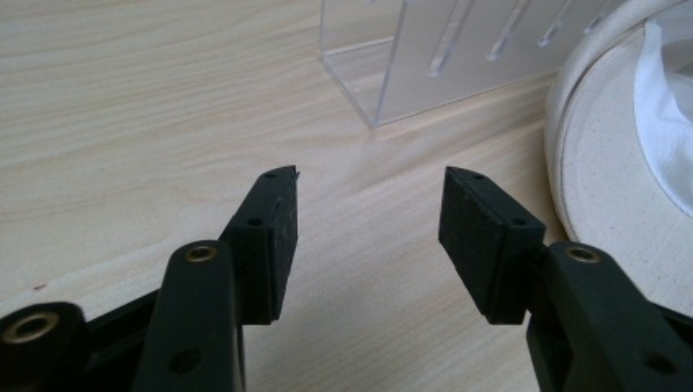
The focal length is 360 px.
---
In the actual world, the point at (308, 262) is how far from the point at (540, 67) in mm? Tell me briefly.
187 mm or so.
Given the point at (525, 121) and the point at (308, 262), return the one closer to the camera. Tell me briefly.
Looks like the point at (308, 262).
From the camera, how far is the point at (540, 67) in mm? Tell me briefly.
The camera is 216 mm from the point at (540, 67).
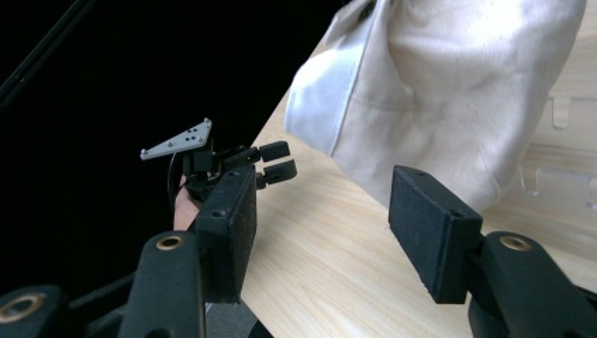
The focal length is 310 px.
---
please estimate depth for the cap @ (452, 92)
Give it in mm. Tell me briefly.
It's 152 mm away.
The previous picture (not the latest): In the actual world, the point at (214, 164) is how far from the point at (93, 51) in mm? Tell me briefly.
I'd say 107 mm.
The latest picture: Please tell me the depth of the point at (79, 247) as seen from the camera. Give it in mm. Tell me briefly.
That's 1016 mm.
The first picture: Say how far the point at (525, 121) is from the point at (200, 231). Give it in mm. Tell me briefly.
roughly 182 mm
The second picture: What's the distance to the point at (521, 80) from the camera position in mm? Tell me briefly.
134 mm, roughly.
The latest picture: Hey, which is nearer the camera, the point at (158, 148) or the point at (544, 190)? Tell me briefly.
The point at (544, 190) is closer.
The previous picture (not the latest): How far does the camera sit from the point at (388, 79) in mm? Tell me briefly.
156 mm from the camera.
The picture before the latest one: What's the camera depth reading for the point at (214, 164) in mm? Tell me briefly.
160 mm from the camera.
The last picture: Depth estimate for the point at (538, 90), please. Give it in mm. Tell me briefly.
Roughly 136 mm.
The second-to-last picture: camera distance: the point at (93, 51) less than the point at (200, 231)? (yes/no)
No.
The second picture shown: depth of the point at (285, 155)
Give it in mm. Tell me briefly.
423 mm, roughly.
